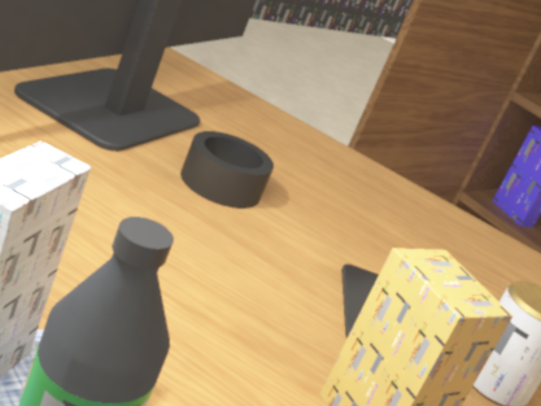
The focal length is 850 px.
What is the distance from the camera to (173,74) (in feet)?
4.40

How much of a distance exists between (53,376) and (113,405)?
3.5cm

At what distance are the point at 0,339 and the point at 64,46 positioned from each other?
1.494 ft

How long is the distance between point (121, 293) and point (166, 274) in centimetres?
38.9

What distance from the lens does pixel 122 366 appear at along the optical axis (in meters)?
0.46

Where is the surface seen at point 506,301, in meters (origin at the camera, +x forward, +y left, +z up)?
(0.834, -0.233, -0.098)

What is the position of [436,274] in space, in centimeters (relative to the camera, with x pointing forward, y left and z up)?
(68.2, -13.4, -5.8)

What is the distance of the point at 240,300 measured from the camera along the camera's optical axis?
0.85 meters

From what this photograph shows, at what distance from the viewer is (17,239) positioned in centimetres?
54.7

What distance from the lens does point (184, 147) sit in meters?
1.12

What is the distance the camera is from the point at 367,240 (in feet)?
3.53

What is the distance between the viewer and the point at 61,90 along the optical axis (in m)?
1.10

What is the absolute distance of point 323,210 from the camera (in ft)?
3.62

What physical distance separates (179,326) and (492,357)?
12.27 inches

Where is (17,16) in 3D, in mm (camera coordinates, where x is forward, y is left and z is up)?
(871, 257, 191)

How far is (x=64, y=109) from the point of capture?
105.7cm

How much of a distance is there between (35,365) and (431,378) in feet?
1.04
